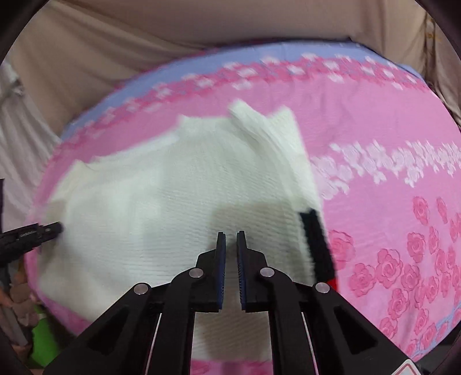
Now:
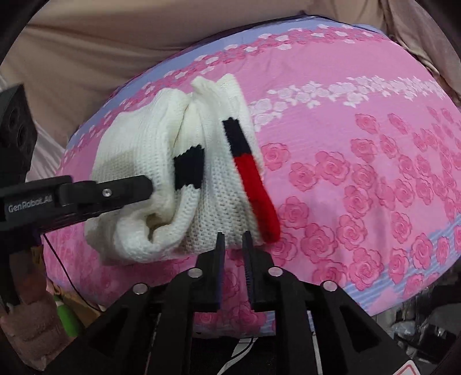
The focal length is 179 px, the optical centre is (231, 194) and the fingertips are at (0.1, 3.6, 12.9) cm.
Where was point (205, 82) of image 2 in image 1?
[253, 115]
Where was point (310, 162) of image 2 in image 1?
[371, 263]
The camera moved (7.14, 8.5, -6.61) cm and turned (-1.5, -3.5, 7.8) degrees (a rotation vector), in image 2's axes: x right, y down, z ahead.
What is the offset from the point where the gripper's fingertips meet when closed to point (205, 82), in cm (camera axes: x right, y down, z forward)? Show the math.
Same point in image 1: (253, 115)
Lens distortion: too large to triangulate
Depth by eye ~ 21.6 cm
Right of the camera ~ -3.8 cm
Down from the camera ~ -15.9 cm
Offset = (right, down, depth) - fingertips = (-3.8, -15.9, 21.6) - (0.1, 3.6, 12.9) = (-3.9, -19.5, 8.7) cm
Between the fingers? no
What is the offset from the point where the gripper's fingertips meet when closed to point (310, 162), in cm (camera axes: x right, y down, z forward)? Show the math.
Same point in image 1: (371, 263)
Lens distortion: too large to triangulate
Depth by eye ~ 19.3 cm
Right of the camera ~ 9.1 cm
Down from the camera ~ -3.8 cm
Offset = (right, down, depth) - fingertips = (9.1, -3.8, 19.3) - (0.1, 3.6, 12.9) = (9.0, -7.4, 6.4) cm
Between the fingers? no
